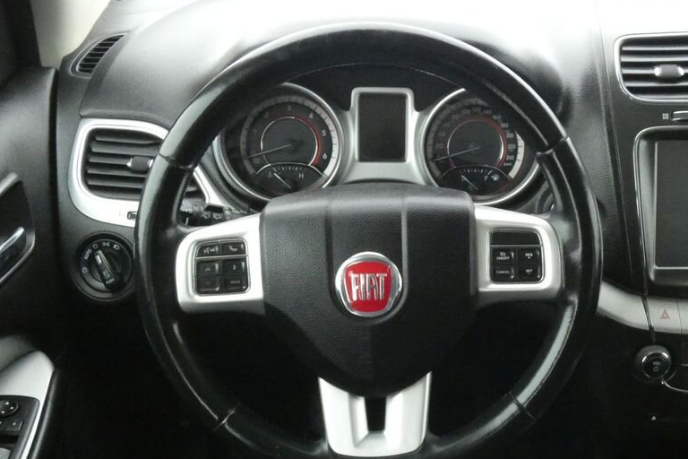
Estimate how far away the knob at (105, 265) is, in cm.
94.2
